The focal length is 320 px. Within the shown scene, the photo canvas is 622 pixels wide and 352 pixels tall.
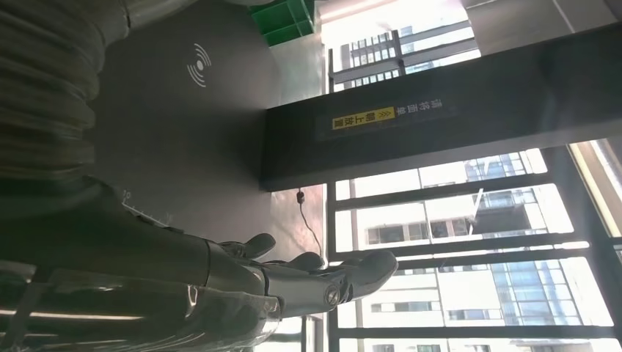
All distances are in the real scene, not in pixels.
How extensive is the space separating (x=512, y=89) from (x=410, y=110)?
126mm

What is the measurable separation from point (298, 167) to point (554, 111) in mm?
328

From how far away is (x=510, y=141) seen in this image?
0.38 m

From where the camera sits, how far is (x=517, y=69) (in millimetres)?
409

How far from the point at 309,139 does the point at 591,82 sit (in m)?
0.36

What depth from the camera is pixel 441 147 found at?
15.72 inches

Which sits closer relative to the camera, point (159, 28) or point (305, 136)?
point (159, 28)

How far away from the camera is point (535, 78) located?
1.300ft

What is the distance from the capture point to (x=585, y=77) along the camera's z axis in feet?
1.24

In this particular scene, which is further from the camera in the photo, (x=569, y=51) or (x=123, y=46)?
(x=569, y=51)

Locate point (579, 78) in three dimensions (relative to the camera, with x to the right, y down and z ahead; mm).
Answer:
(326, -123, 379)

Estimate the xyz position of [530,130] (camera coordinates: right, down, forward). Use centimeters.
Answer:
(26.2, -6.0, 37.1)

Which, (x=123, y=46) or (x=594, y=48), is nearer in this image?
(x=123, y=46)

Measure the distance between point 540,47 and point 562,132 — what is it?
12.9 centimetres

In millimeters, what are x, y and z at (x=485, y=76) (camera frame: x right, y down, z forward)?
(235, -139, 419)

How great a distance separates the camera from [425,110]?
1.407ft

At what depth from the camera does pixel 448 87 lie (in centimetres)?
43.2

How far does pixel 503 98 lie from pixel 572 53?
0.10 meters

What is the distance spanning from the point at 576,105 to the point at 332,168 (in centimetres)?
30.0

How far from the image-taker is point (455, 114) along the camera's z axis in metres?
0.41

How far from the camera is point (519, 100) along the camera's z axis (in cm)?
39.1
